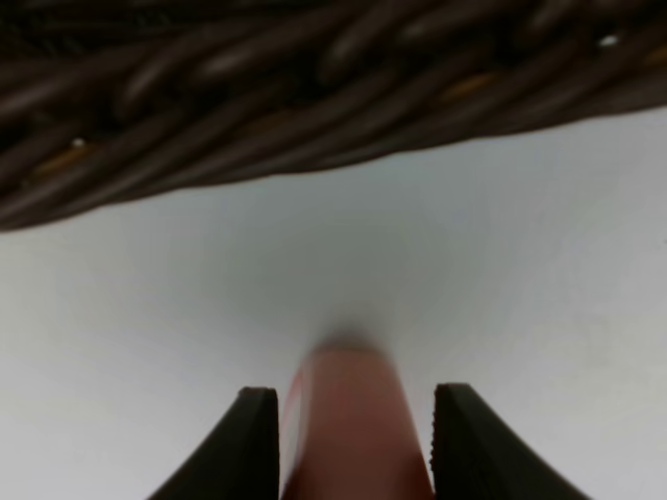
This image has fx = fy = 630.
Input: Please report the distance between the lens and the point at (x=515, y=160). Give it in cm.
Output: around 16.1 centimeters
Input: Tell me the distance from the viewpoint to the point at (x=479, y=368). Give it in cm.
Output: around 16.8 centimeters
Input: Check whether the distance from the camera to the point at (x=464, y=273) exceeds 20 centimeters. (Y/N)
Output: N
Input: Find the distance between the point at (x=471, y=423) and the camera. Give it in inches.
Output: around 4.0 inches
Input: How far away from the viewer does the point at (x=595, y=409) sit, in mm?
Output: around 171 millimeters
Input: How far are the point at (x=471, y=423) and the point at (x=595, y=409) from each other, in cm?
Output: around 8.6 centimeters
